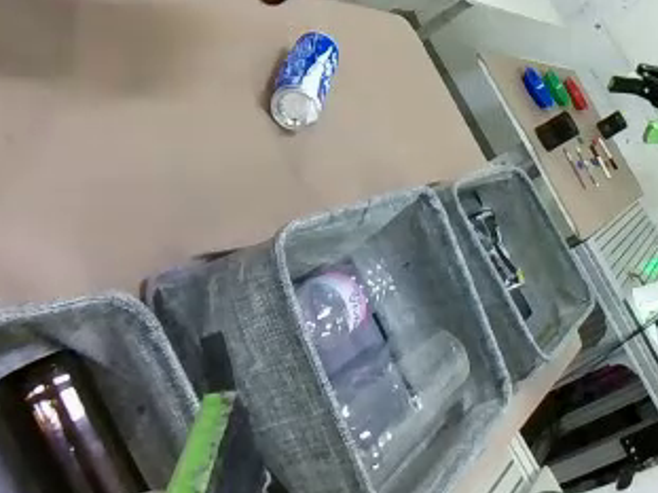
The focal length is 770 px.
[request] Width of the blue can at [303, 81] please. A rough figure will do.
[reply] 6cm.
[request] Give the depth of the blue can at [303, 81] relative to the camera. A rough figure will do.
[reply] 74cm.
